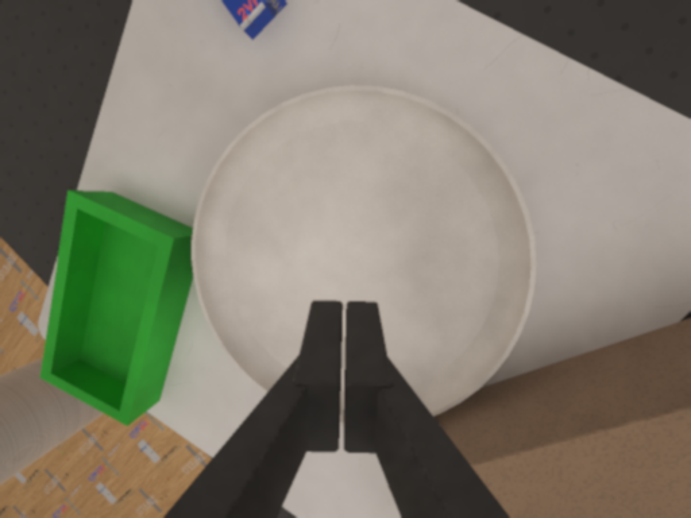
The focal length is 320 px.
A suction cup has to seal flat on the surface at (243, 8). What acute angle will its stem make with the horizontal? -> 89°
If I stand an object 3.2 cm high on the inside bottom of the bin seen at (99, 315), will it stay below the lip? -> No
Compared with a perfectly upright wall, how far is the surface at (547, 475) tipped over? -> 90°
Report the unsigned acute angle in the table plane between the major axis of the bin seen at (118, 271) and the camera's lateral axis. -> 69°
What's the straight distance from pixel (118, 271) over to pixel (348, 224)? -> 14.3 cm
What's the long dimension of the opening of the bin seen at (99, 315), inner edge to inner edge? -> 10.6 cm
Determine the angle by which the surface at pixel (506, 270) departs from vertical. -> 57°
